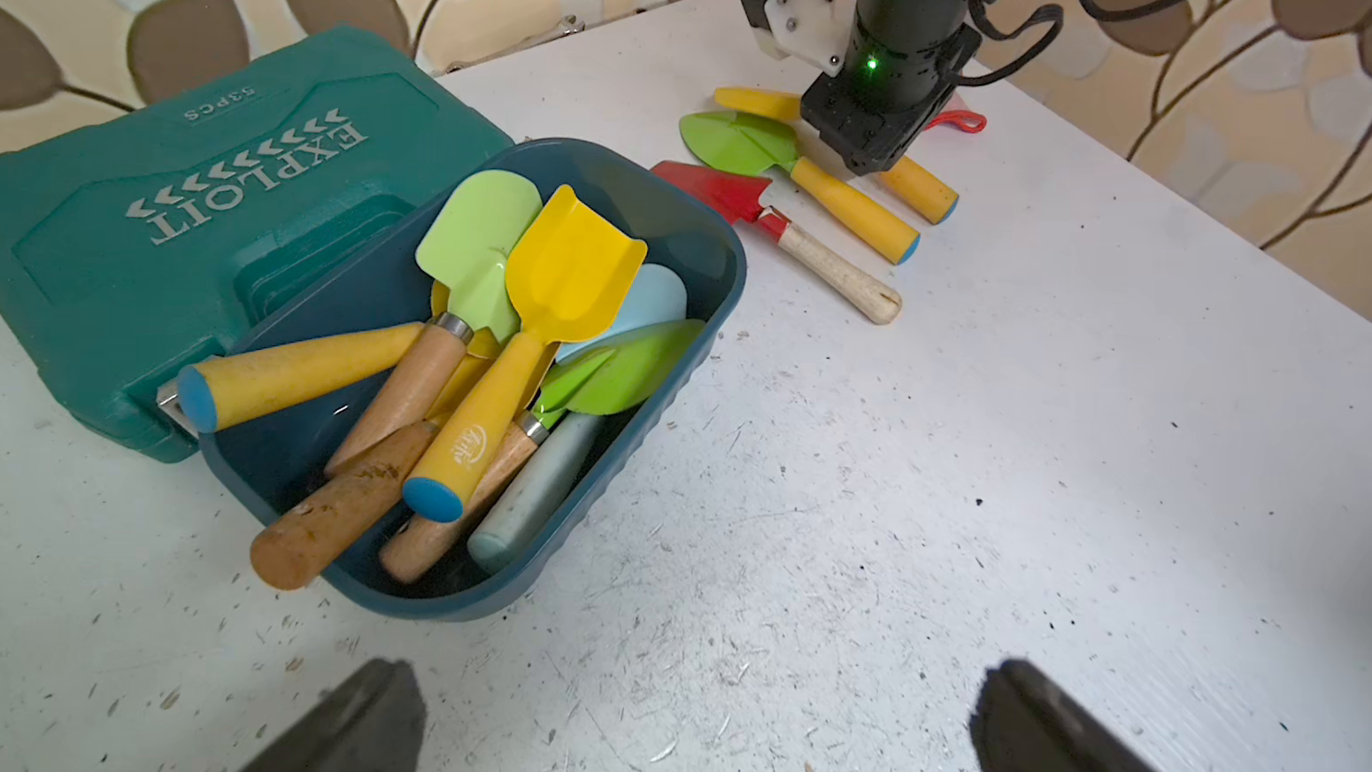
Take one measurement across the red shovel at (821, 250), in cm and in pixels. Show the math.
True size ≈ 17.2 cm
Edges: (696, 165), (901, 305)
Size in pixels = √((901 - 696)² + (305 - 165)²) = 248 px
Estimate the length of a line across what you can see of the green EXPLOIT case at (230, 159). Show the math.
True size ≈ 25.6 cm
Edges: (30, 354), (363, 31)
Size in pixels = √((363 - 30)² + (354 - 31)²) = 464 px
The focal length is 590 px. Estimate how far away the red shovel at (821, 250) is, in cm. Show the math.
Depth = focal length × true size / size in pixels = 590 × 17.2 / 248 = 40.9 cm
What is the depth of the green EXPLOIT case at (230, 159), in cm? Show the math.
Depth = focal length × true size / size in pixels = 590 × 25.6 / 464 = 32.6 cm
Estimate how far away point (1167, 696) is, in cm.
29.0
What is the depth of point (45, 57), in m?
0.35
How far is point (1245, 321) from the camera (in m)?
0.44
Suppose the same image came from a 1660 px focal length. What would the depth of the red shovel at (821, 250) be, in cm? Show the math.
Depth = focal length × true size / size in pixels = 1660 × 17.2 / 248 = 115.1 cm
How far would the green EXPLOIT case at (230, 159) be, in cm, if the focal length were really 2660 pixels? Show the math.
Depth = focal length × true size / size in pixels = 2660 × 25.6 / 464 = 146.8 cm
